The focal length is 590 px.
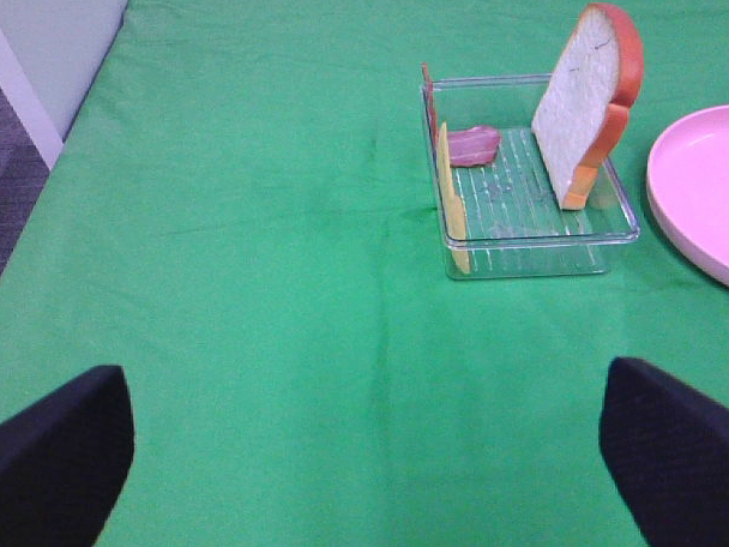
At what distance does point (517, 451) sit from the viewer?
0.36m

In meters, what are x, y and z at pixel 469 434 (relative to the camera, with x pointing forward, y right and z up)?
(0.370, 0.064, -0.099)

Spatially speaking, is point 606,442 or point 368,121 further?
point 368,121

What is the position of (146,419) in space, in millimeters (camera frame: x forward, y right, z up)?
(382, -138, -92)

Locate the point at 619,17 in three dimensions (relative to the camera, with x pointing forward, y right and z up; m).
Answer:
(0.405, 0.176, 0.177)

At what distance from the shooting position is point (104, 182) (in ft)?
1.68

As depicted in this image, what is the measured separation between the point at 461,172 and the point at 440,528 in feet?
0.95

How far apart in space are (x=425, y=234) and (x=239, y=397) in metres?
0.19

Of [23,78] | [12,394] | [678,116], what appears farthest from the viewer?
[678,116]

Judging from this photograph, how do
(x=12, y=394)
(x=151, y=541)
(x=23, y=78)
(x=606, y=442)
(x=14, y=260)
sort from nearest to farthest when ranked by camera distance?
(x=606, y=442) < (x=151, y=541) < (x=12, y=394) < (x=14, y=260) < (x=23, y=78)

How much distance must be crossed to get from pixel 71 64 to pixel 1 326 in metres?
0.28

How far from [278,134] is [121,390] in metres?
0.46

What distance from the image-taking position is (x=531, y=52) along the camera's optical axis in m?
0.62

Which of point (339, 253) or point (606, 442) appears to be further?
point (339, 253)

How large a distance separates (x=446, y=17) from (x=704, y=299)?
41.8 cm

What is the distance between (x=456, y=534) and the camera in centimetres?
33.6

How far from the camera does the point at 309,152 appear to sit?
0.53 m

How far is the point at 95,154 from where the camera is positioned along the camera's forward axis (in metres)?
0.54

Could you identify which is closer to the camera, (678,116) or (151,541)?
(151,541)

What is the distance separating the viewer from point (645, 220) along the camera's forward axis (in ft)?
1.55

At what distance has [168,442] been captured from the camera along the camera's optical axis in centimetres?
37.2

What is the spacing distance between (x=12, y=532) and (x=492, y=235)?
414 millimetres

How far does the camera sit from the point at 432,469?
358mm
